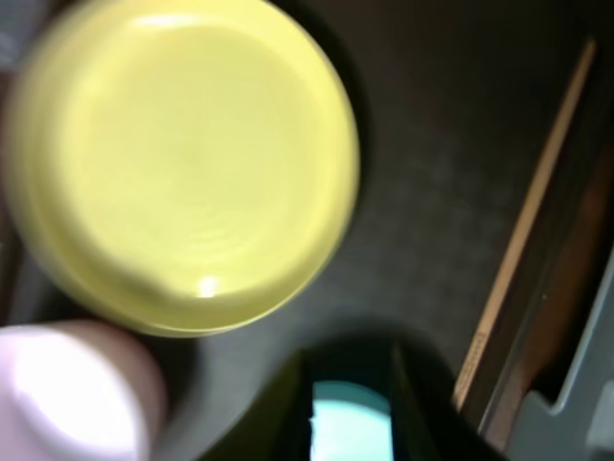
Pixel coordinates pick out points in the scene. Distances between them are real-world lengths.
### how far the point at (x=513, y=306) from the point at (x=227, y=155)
183 millimetres

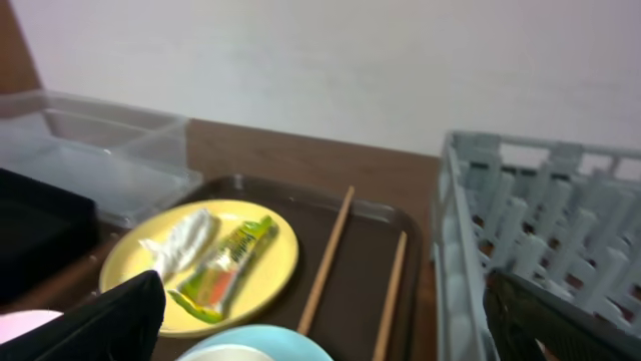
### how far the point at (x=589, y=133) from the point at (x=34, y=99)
882 millimetres

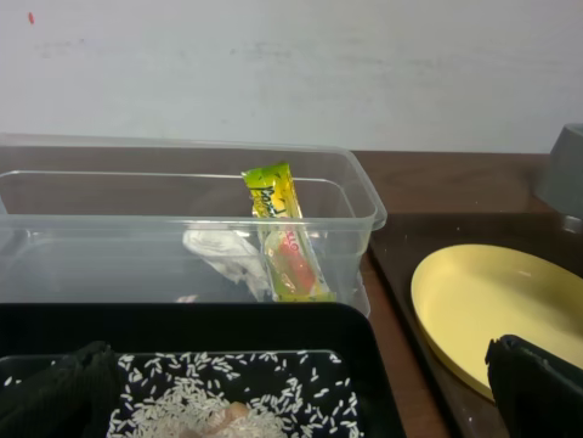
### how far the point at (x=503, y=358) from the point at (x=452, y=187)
507 millimetres

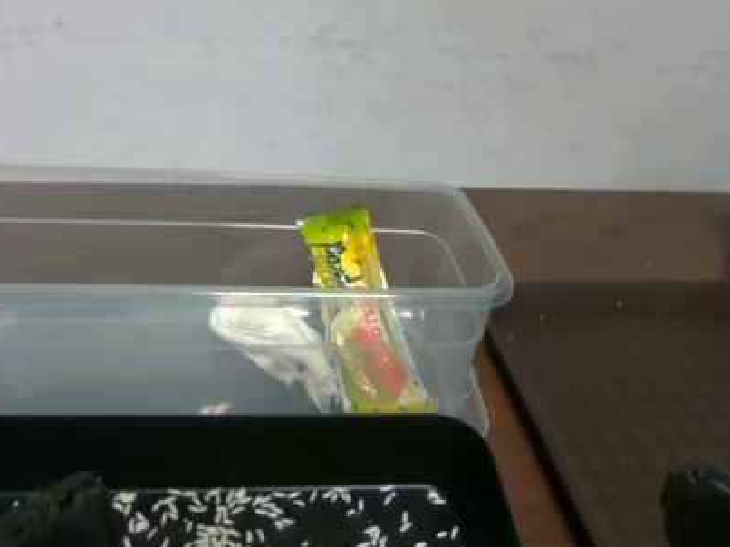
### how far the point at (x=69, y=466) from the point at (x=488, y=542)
191 millimetres

